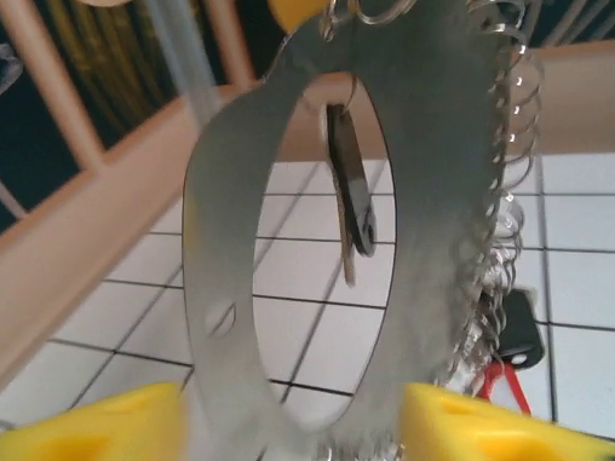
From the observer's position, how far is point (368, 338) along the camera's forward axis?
435 millimetres

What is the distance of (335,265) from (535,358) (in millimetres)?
219

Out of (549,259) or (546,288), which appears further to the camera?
(549,259)

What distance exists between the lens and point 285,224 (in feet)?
2.02

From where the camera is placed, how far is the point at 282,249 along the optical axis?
57.1 centimetres

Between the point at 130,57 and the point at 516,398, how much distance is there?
652mm

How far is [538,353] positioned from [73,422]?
1.242 feet

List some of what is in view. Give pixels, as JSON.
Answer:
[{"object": "keyring", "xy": [432, 180]}, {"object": "black fob", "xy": [519, 326]}, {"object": "dark key", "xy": [350, 199]}, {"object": "red tag", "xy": [501, 380]}]

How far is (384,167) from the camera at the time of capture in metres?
0.68

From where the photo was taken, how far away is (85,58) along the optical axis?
615 mm

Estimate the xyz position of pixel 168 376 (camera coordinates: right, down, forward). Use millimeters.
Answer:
(-131, 138, 445)

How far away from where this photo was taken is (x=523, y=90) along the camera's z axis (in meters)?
0.67

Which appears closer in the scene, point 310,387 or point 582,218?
point 310,387

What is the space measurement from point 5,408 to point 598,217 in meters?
0.63

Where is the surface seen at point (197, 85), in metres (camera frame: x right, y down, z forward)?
(-0.186, -0.246, 0.802)

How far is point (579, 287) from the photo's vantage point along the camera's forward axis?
17.08 inches

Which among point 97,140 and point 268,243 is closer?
point 268,243

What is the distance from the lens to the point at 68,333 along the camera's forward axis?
1.721ft
